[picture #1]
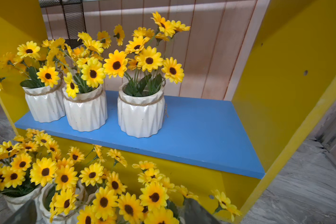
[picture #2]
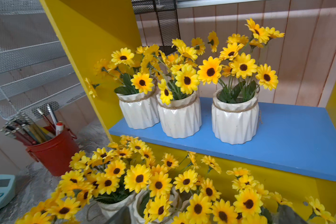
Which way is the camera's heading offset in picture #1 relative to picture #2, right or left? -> right
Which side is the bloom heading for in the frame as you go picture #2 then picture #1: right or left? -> left
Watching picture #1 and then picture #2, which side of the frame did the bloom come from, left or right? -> left
